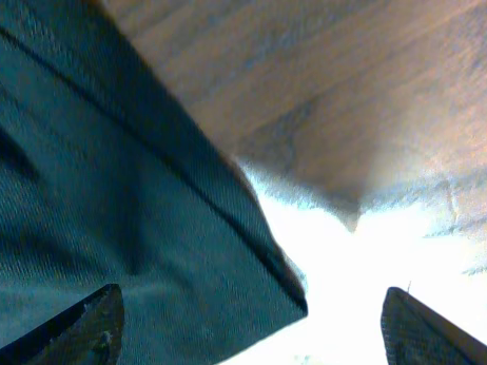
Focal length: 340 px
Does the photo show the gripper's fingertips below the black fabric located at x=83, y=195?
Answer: yes
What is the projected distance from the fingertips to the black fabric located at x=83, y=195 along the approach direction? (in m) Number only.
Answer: 0.031
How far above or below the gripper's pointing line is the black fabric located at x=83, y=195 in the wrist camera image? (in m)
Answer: up: 0.021
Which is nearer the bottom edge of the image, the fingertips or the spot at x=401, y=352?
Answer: the spot at x=401, y=352
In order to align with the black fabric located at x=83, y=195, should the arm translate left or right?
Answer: left
